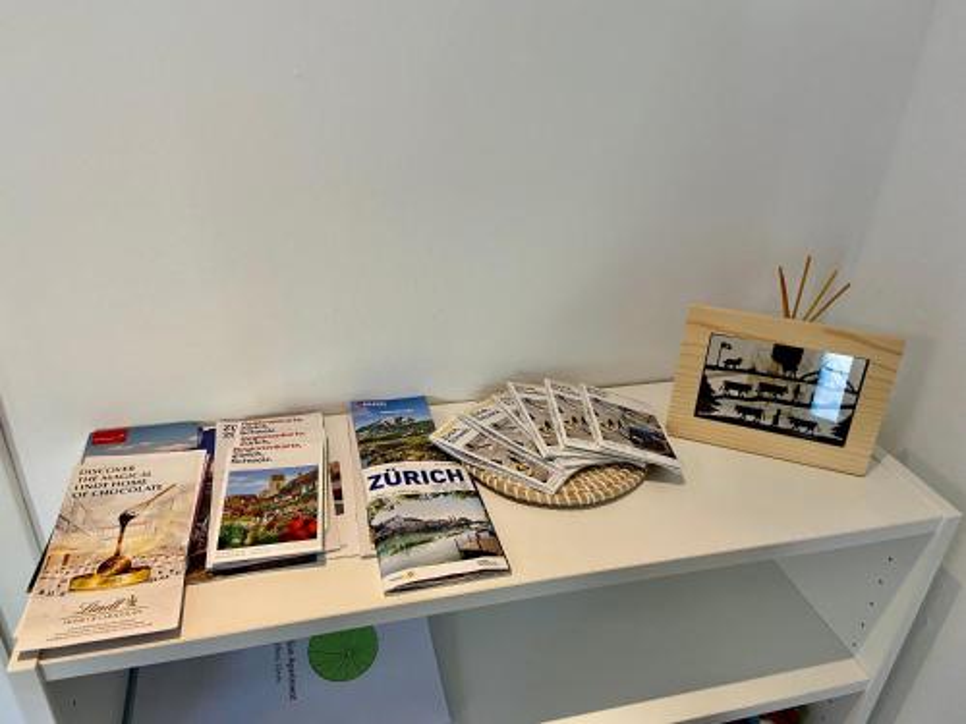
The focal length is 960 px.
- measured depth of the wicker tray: 86 cm
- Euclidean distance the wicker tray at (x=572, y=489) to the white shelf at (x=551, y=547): 7 cm
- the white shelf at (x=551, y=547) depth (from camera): 81 cm
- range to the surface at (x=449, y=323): 94 cm
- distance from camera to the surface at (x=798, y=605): 105 cm
